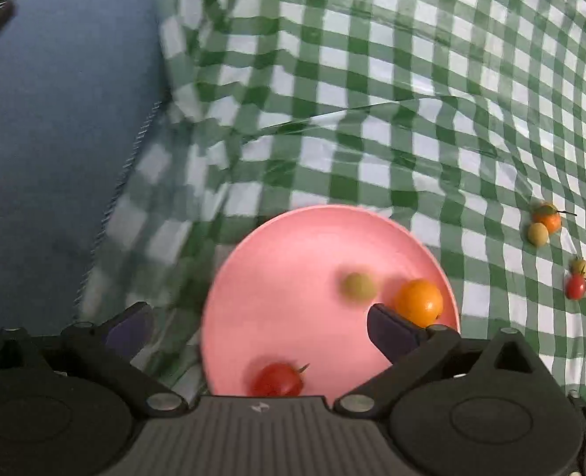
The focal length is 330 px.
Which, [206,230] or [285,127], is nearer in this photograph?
[206,230]

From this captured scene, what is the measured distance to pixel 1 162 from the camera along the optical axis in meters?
0.109

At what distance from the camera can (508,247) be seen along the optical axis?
307 mm

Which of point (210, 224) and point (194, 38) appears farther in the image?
point (194, 38)

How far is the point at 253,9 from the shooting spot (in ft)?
1.067

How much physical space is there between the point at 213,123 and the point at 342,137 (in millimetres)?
126

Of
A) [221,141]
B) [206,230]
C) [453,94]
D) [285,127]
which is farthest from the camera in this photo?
[453,94]

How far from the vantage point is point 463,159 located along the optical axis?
340 mm

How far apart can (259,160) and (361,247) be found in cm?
11.6

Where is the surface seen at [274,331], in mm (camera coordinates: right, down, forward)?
(-13, 67, 229)

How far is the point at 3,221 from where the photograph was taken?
111 mm

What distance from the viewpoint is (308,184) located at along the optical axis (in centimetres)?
28.9

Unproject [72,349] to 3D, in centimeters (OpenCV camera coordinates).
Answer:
(-5.9, 3.2, 7.1)

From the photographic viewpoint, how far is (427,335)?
0.315ft

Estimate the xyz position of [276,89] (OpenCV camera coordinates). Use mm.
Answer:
(-15, -154, 316)

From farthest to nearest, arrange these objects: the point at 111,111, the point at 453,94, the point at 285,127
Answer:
1. the point at 453,94
2. the point at 285,127
3. the point at 111,111

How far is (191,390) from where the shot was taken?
0.649ft

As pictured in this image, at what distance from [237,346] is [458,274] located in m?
0.210

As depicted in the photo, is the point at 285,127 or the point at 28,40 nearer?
the point at 28,40

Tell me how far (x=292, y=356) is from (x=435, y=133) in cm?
29.1

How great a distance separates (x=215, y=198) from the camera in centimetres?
24.5

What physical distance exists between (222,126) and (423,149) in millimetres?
215

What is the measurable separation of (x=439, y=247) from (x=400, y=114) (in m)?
0.157
